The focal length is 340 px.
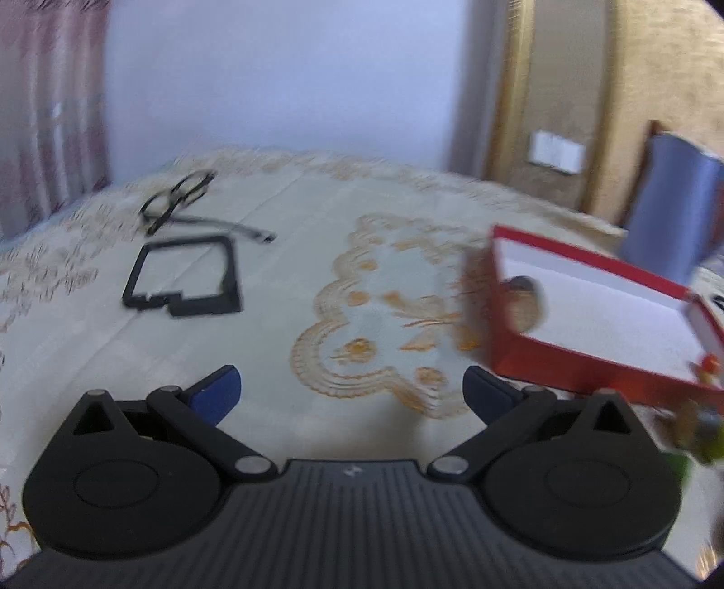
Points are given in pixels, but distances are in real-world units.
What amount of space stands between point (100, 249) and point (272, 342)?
0.748ft

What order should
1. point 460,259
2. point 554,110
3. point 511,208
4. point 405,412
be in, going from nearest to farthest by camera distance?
point 405,412 → point 460,259 → point 511,208 → point 554,110

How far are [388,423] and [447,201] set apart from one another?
0.39 meters

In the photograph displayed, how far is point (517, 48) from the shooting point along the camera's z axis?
2.084 feet

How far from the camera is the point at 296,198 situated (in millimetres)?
420

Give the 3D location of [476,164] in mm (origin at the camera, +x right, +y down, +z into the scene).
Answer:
(351, -349, 876)

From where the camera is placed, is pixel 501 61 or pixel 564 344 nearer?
pixel 564 344

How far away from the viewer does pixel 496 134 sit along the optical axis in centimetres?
77.3

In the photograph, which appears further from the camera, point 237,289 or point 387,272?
point 387,272

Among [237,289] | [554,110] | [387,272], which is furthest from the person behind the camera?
[554,110]

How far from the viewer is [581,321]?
25.0cm

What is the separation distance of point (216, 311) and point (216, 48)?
0.93 metres

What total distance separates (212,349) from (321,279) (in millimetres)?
107

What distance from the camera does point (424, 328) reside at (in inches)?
8.87

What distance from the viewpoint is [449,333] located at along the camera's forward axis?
0.22 m

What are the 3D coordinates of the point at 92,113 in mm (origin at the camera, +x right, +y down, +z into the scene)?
(-876, -582, 763)

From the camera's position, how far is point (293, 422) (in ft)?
0.51

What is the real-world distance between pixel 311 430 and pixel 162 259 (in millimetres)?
211

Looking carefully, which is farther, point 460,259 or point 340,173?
point 340,173

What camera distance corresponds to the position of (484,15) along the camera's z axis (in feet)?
2.19

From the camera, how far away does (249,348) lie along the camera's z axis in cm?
19.4

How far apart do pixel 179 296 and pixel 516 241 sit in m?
0.32

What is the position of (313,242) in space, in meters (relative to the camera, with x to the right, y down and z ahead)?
(-0.038, -0.042, 0.320)
